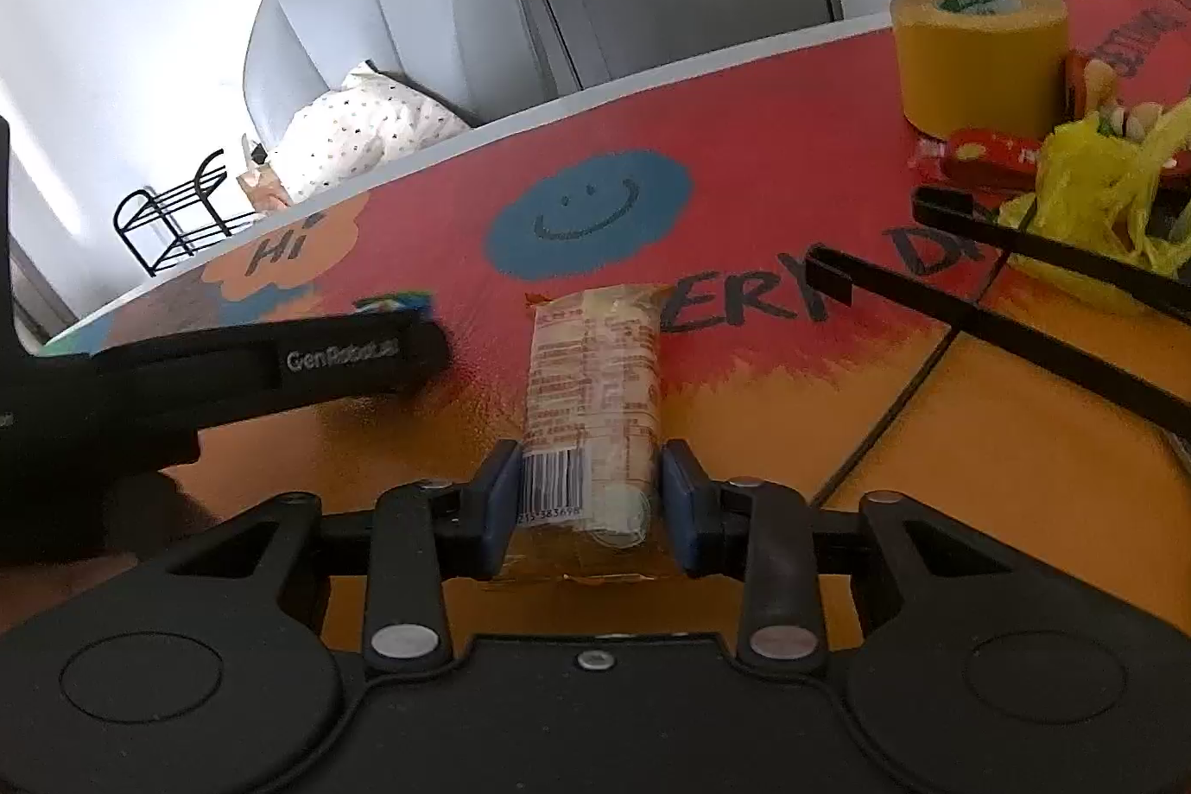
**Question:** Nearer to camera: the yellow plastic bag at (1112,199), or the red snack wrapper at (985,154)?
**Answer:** yellow plastic bag

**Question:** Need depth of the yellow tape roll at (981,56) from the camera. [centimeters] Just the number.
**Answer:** 20.2

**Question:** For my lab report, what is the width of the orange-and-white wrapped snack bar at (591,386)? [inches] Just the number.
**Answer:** 1.2

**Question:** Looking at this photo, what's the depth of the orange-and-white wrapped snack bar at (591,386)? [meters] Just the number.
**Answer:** 0.145

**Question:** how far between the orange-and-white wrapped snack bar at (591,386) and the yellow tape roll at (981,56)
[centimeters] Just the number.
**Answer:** 19.4

